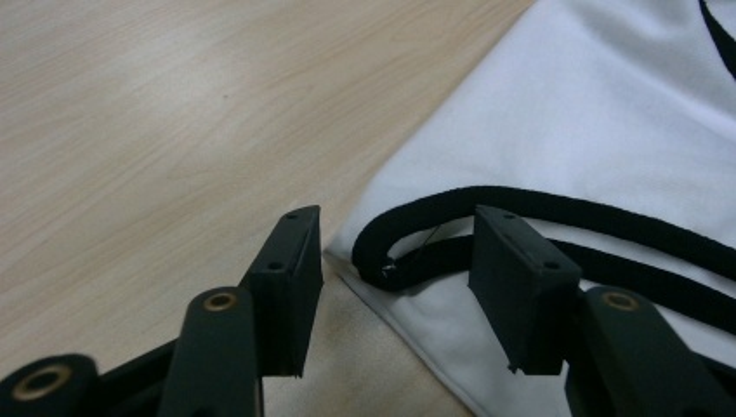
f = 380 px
How far from the camera would you say the spot at pixel 164,42 is? Give it in metres. Tell me briefly. Estimated at 0.165 m.
How far into the scene is the spot at pixel 476,66, counting from the camera? Give it in metres. Tell me briefly. Somewhere near 0.144 m.
How far away does the spot at pixel 613,89 sit from the point where this was shot? Give it in metres. Tell me briefly. Close to 0.135 m.
Compute the depth of the spot at pixel 512,242 in camera coordinates. Give it in metres. Tell me briefly. Approximately 0.077 m.
Range to the spot at pixel 358,117? Give it in metres. Tell me briefly. 0.140 m from the camera.
